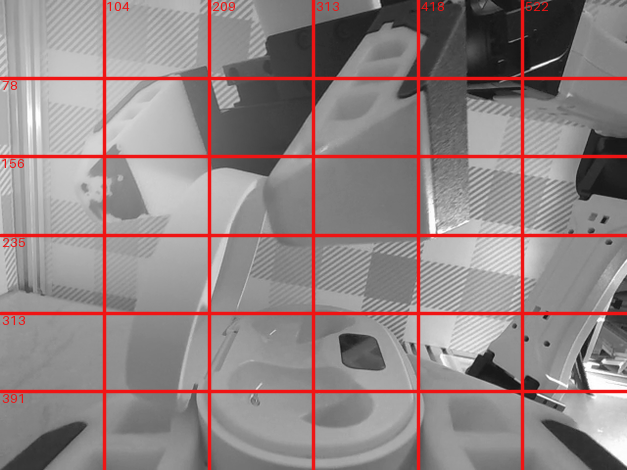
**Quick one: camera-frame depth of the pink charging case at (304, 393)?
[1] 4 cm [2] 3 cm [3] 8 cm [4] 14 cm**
[3]

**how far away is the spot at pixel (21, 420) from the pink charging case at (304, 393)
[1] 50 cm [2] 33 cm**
[1]

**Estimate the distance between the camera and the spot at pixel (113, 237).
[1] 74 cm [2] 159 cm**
[1]

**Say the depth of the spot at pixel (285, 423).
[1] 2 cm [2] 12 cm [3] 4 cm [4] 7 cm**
[4]

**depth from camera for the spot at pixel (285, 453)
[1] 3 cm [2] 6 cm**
[2]

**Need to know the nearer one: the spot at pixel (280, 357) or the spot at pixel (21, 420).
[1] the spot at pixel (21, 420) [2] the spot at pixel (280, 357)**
[2]

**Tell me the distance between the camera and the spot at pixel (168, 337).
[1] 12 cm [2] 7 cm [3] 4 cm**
[2]

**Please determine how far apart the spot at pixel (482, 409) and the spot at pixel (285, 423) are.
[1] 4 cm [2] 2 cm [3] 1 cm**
[1]

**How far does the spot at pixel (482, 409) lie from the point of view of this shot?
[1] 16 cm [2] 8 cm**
[2]

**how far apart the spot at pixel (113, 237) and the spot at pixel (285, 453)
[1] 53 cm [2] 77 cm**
[2]

